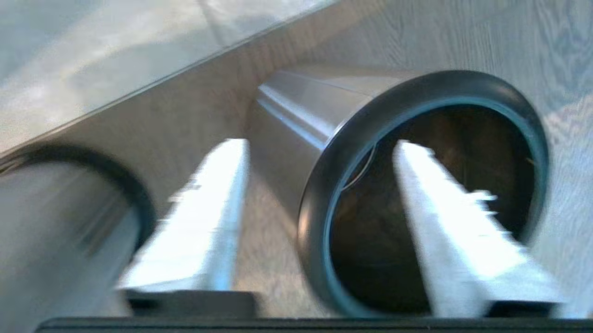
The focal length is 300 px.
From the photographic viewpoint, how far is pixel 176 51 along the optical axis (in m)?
0.420

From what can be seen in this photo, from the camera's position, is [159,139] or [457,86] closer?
[457,86]

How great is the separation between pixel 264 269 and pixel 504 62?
60.1 cm

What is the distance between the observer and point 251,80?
456 mm

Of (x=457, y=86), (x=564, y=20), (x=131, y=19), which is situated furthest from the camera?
(x=564, y=20)

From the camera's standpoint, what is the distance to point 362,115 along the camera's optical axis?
0.182 metres

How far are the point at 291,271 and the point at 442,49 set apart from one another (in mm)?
487

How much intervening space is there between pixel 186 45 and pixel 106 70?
0.370ft

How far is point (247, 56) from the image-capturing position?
44.6cm

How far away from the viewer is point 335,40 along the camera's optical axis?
1.548 feet

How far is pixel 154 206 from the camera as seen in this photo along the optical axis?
46.6 cm

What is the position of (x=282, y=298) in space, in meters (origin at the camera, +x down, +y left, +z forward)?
(0.249, 0.027, 0.572)

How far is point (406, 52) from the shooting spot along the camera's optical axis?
1.668 feet

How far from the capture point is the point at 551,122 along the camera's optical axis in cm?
62.0

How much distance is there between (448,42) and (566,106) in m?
0.329

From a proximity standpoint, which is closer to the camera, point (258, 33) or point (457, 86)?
point (457, 86)

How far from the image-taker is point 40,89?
1.283 feet

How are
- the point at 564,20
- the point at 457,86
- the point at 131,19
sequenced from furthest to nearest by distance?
1. the point at 564,20
2. the point at 131,19
3. the point at 457,86

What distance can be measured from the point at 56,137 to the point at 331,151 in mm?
420

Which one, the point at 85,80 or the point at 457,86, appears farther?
the point at 85,80

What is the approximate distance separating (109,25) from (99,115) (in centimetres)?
12.1

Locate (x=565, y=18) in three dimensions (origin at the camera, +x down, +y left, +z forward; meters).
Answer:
(-0.293, -0.521, 0.572)

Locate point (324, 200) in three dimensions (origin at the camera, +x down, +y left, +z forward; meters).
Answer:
(0.020, -0.018, 0.192)
